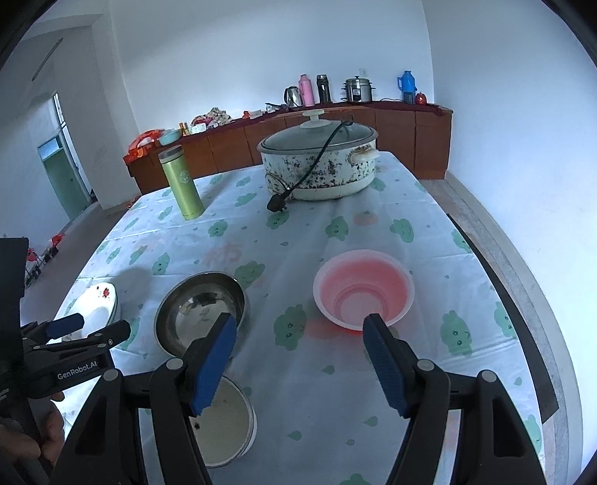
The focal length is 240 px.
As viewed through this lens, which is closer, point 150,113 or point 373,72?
point 373,72

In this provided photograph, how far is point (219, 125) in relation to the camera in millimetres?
2224

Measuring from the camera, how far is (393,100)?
6.698 ft

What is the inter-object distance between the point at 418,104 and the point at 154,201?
8.018 feet

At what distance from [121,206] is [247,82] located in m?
2.812

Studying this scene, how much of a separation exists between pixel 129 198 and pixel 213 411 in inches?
155.58

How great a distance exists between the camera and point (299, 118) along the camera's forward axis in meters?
1.984

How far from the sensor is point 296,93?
6.415ft

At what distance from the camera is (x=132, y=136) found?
240.6cm

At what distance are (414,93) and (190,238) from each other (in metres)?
2.561

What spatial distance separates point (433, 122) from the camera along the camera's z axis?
5.945ft

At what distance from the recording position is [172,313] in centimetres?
27.3

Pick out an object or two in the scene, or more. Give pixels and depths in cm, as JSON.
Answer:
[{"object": "pink plastic bowl", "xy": [363, 287], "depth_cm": 31.0}, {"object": "lidded electric pot", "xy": [319, 164], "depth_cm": 44.4}, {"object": "green flask", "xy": [181, 183], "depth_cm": 50.6}]

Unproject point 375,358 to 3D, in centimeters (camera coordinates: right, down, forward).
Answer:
(3.4, 5.0, 9.0)

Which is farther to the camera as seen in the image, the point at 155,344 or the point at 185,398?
the point at 155,344

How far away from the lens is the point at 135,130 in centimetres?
236.0

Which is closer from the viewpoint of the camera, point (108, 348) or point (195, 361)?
point (195, 361)

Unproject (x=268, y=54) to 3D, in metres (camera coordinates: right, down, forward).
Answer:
(-0.311, -1.973, 1.871)
